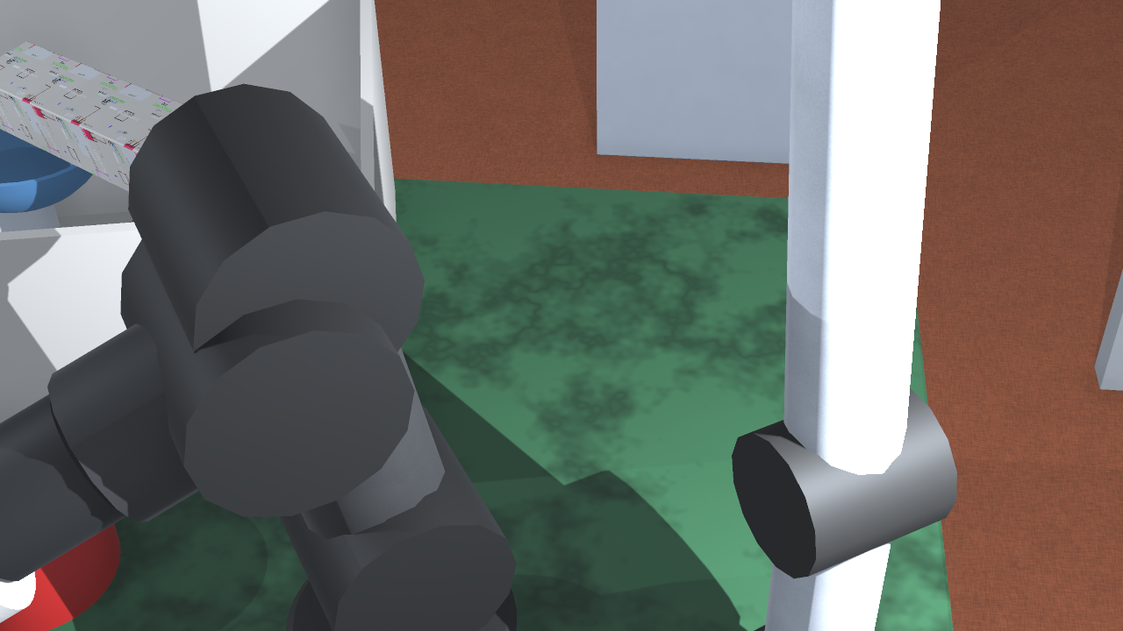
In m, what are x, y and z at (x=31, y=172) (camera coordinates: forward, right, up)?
(0.906, -0.324, 0.088)

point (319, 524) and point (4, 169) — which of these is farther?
point (4, 169)

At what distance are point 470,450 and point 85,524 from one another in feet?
1.084

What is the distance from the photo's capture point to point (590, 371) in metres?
0.894

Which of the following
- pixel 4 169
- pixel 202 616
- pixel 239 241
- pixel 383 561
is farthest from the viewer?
pixel 4 169

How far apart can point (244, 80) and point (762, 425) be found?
404 mm

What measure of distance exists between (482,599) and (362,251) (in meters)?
0.211

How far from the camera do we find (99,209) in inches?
40.07

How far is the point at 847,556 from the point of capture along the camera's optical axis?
1.878 ft

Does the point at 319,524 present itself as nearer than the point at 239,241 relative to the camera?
No

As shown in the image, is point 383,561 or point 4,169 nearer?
point 383,561

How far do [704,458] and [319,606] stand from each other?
239mm

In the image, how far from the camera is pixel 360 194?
0.518m

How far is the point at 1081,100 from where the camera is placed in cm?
262.0

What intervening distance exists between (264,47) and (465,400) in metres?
0.270

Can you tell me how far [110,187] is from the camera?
100.7cm

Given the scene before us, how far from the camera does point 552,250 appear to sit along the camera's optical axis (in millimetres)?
985

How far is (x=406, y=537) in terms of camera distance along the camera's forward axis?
611mm

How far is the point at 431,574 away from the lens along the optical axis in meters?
0.631

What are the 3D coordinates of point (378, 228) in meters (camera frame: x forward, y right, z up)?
(0.510, -0.063, 0.030)

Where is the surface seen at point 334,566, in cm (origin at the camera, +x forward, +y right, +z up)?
(62.3, -9.5, -10.6)

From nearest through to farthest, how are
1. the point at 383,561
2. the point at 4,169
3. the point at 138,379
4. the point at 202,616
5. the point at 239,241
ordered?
the point at 239,241, the point at 138,379, the point at 383,561, the point at 202,616, the point at 4,169

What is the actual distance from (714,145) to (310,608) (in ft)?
6.056
